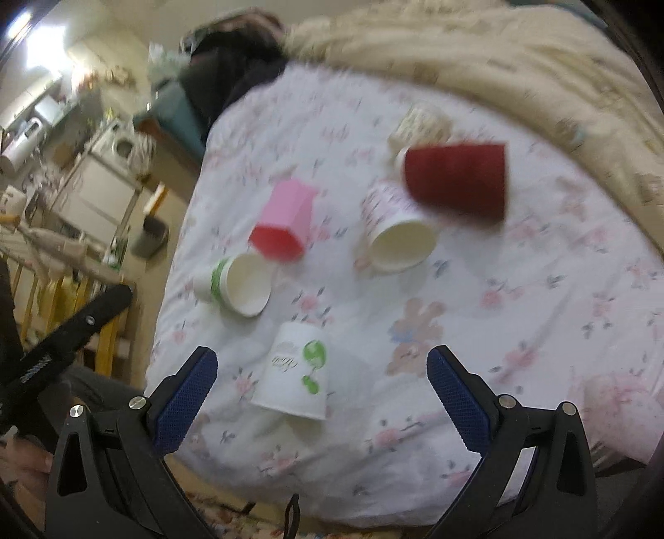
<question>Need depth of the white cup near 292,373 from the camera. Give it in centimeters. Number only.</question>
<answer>19.6</answer>
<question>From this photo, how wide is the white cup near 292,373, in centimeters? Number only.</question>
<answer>5.5</answer>
